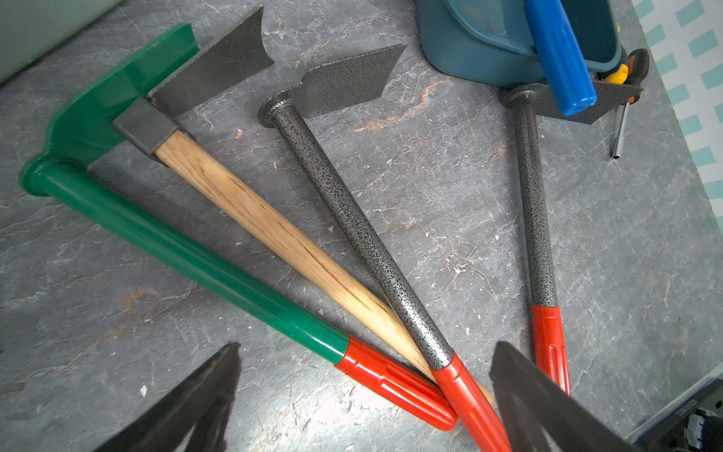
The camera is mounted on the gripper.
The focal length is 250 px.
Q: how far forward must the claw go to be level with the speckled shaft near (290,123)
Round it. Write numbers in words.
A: fourteen centimetres
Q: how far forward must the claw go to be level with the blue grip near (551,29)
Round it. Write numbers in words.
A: twenty-two centimetres
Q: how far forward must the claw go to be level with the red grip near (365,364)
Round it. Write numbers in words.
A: six centimetres
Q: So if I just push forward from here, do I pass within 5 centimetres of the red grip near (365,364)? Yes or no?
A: no
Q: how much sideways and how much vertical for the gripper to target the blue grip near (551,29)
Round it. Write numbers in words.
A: seventeen centimetres right and thirteen centimetres up
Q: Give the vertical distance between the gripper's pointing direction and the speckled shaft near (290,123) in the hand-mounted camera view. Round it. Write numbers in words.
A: six centimetres up
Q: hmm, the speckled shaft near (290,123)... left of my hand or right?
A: left
